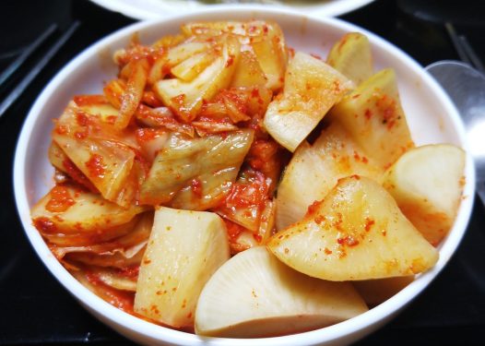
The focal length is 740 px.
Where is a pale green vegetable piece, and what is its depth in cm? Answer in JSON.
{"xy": [195, 170], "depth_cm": 23.6}
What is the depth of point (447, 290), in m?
0.255
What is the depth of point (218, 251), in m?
0.227
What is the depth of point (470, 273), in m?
0.260
